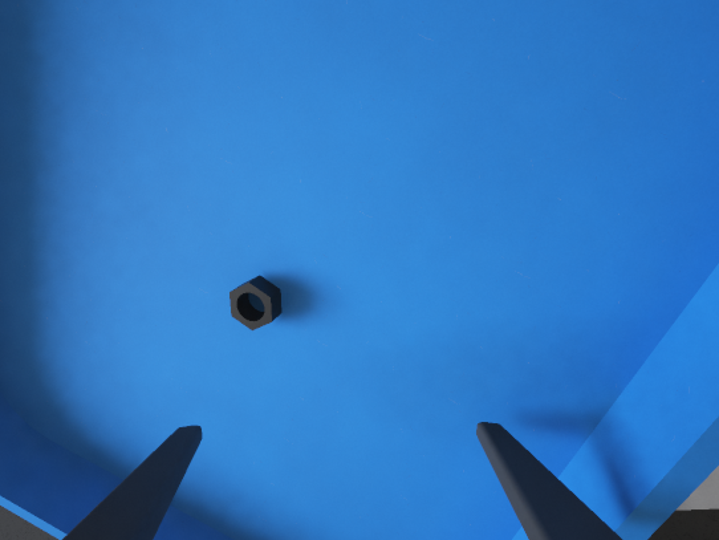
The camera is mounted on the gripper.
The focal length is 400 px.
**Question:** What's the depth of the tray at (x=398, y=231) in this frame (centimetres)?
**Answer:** Approximately 12.8 centimeters.

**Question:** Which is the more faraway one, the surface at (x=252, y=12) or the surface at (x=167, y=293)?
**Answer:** The surface at (x=167, y=293).

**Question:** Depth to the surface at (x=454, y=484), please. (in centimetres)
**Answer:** Approximately 15.2 centimeters.

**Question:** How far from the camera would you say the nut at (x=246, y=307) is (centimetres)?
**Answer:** Approximately 14.7 centimeters.

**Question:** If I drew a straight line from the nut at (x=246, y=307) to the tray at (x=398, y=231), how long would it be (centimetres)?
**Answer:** Approximately 6.3 centimeters.

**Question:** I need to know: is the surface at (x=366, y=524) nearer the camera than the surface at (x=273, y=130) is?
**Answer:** No.

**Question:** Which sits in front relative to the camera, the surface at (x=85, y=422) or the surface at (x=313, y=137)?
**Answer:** The surface at (x=313, y=137).

